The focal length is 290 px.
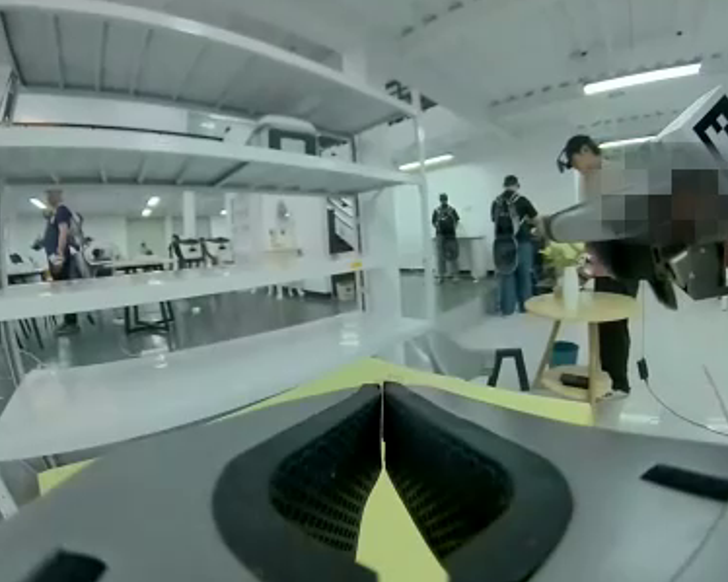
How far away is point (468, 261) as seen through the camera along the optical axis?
4902mm

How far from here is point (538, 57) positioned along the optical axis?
2.105m

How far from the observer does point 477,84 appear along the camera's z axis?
108.70 inches

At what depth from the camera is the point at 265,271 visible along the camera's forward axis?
3.216ft

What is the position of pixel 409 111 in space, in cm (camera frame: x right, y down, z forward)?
(26.0, -101.5, 147.0)

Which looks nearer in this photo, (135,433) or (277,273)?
(135,433)

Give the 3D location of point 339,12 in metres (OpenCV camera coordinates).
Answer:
(-0.198, -1.999, 1.564)

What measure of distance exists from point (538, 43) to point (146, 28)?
3.062m

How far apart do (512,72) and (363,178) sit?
2701 millimetres

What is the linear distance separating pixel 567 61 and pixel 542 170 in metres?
2.080

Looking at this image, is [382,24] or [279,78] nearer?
[279,78]

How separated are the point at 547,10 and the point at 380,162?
6.284 feet

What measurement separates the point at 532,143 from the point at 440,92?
2.429m

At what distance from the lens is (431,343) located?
0.950m

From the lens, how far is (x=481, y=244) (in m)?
4.710

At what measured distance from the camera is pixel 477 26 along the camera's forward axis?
5.153 ft

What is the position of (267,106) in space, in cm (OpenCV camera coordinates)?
(-51.3, -94.2, 130.1)

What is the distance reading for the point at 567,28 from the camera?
159.9 cm

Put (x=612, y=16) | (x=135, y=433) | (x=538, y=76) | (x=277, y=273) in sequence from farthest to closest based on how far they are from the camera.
(x=538, y=76), (x=612, y=16), (x=277, y=273), (x=135, y=433)

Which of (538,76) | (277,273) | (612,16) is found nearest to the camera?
(277,273)

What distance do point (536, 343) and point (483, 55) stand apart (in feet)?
9.351

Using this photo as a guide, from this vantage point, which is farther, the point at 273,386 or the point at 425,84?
the point at 425,84

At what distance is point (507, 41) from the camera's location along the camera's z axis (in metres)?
1.922
